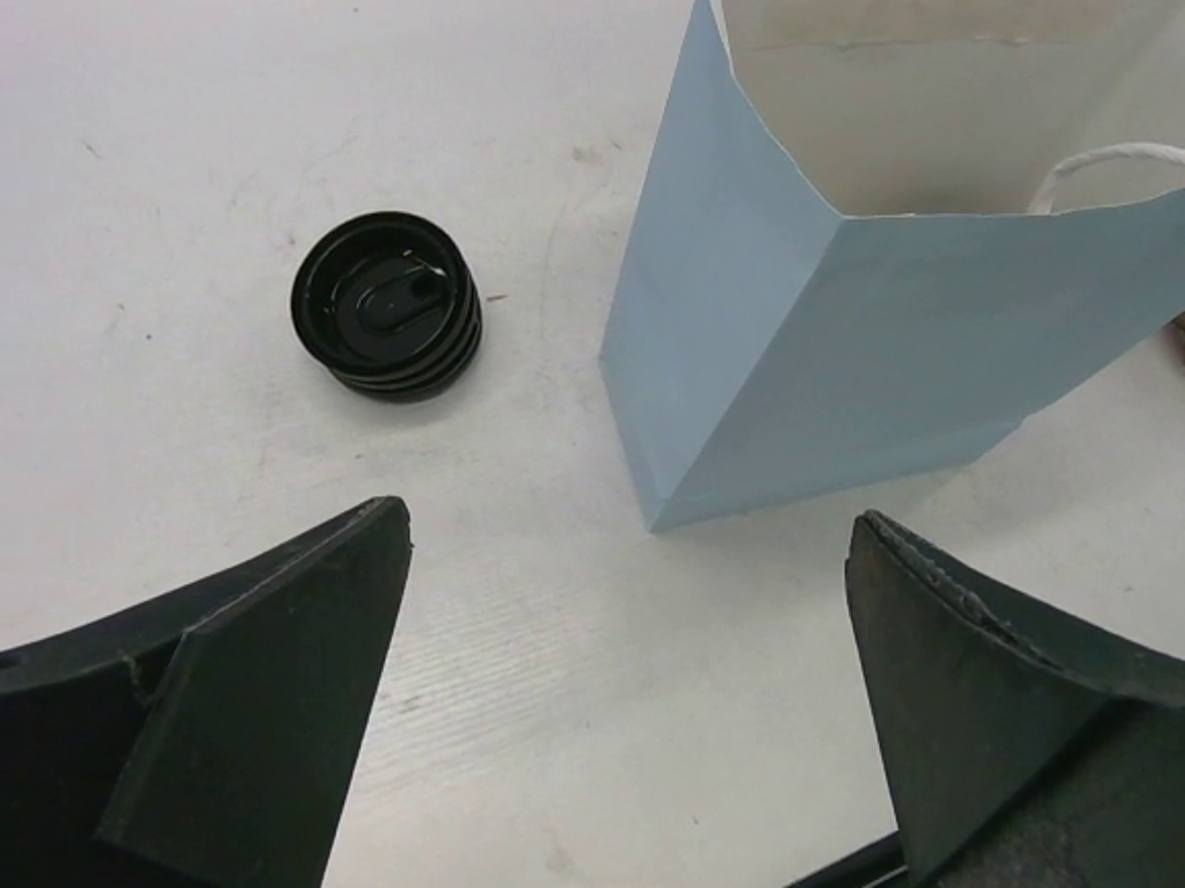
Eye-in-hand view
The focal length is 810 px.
| the black lid seen at <384, 296> grasp width | 9.5 centimeters. |
